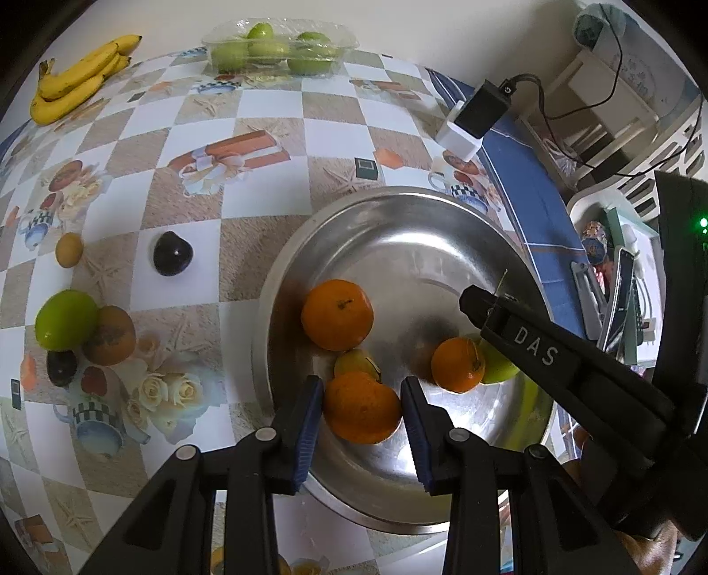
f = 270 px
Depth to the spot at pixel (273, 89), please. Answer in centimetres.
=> 21.9 centimetres
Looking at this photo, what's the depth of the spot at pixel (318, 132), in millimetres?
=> 215 millimetres
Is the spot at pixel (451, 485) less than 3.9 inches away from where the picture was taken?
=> yes
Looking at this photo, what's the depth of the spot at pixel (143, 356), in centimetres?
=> 12.9 centimetres
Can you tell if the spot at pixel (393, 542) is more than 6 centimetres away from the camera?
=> yes
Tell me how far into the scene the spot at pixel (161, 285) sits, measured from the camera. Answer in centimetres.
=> 14.4 centimetres
